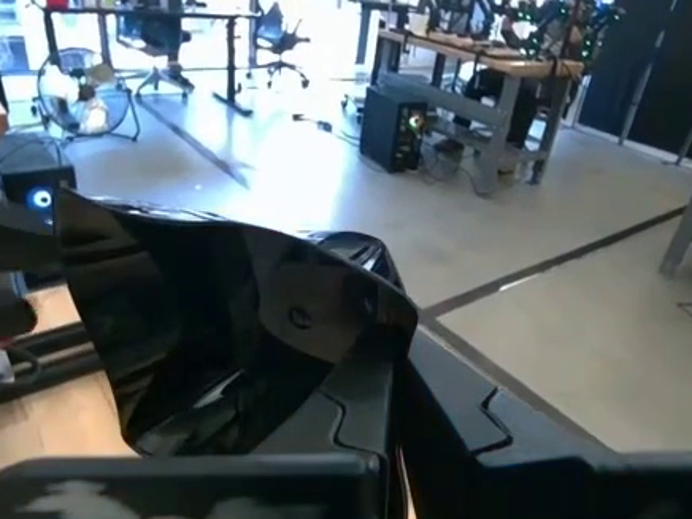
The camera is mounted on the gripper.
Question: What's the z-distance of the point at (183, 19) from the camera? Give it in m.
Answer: About 4.189 meters.

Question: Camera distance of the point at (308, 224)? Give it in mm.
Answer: About 2839 millimeters.

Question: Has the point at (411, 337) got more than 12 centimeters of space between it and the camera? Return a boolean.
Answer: False

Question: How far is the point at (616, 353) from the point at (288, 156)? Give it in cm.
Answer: About 251.3 centimeters.

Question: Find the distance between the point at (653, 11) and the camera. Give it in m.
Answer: About 4.542 meters.

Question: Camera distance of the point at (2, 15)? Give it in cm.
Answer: About 359.6 centimeters.

